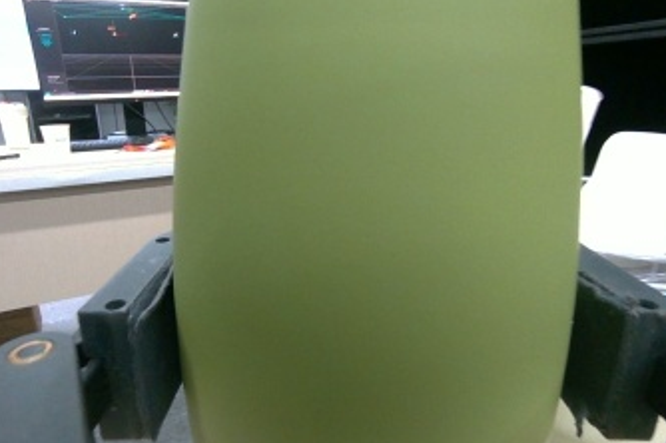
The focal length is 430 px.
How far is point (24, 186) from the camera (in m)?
1.15
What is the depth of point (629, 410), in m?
0.07
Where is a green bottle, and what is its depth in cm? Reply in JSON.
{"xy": [377, 172], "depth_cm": 5.4}
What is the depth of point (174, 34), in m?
1.57
